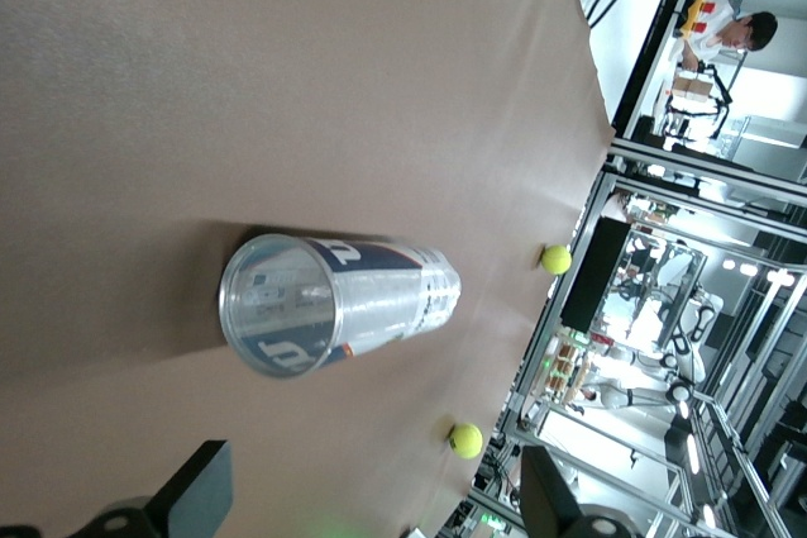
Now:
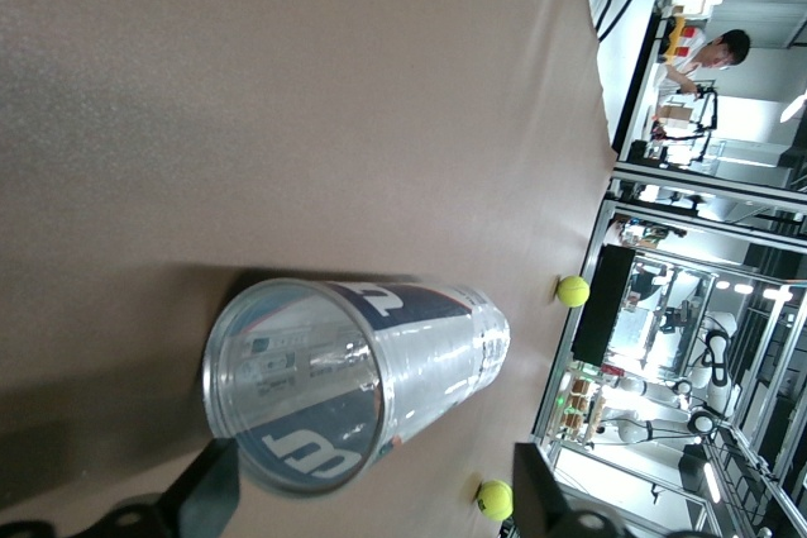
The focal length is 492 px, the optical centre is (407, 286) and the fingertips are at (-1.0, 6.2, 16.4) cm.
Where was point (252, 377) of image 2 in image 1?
[253, 301]
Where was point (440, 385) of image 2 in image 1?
[385, 320]
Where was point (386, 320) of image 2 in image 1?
[344, 267]
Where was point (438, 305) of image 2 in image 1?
[390, 260]
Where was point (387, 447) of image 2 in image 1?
[335, 354]
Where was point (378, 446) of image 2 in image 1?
[327, 351]
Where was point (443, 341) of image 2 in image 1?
[390, 287]
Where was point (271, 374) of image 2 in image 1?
[266, 300]
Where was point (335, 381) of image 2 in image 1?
[315, 312]
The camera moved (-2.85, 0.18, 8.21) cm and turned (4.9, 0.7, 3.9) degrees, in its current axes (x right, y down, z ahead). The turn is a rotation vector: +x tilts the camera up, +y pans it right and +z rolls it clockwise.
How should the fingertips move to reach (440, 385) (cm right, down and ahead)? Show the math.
In image 1: (385, 320)
Lens distortion: small
Corrected for the turn = (385, 320) rotated by (-4.9, -0.7, -3.9) degrees = (383, 364)
Disparity in x = 383 - 440 = -57 px
Pixels from centre = 383 - 407 = -24 px
Depth = (focal length * move right - pixels from centre * move ahead) / disparity = (492 * (-2.85) - (-24) * 8.21) / (-57) = (-1402.2 - (-197.04)) / (-57) = -1205.16 / (-57) = 21.1 cm
Right of the camera = (x - centre x) * depth / focal length = (440 - 407) * 21.1 / 492 = 1.4 cm
Down from the camera = (y - centre y) * depth / focal length = (385 - 286) * 21.1 / 492 = 4.2 cm
From the fingertips = (right, down, depth) - fingertips = (1.4, 4.2, 21.1) - (-1.0, 6.2, 16.4) = (2.4, -2.0, 4.7) cm
Would the fingertips close on that exact spot? no
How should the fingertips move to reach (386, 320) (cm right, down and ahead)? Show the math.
In image 1: (344, 267)
Lens distortion: small
Corrected for the turn = (344, 267) rotated by (-4.9, -0.7, -3.9) degrees = (338, 314)
Disparity in x = 338 - 386 = -48 px
Pixels from centre = 338 - 407 = -69 px
Depth = (focal length * move right - pixels from centre * move ahead) / disparity = (492 * (-2.85) - (-69) * 8.21) / (-48) = (-1402.2 - (-566.49)) / (-48) = -835.71 / (-48) = 17.4 cm
Right of the camera = (x - centre x) * depth / focal length = (386 - 407) * 17.4 / 492 = -0.7 cm
Down from the camera = (y - centre y) * depth / focal length = (320 - 286) * 17.4 / 492 = 1.2 cm
From the fingertips = (right, down, depth) - fingertips = (-0.7, 1.2, 17.4) - (-1.0, 6.2, 16.4) = (0.3, -5.0, 1.0) cm
Would the fingertips close on that exact spot? no
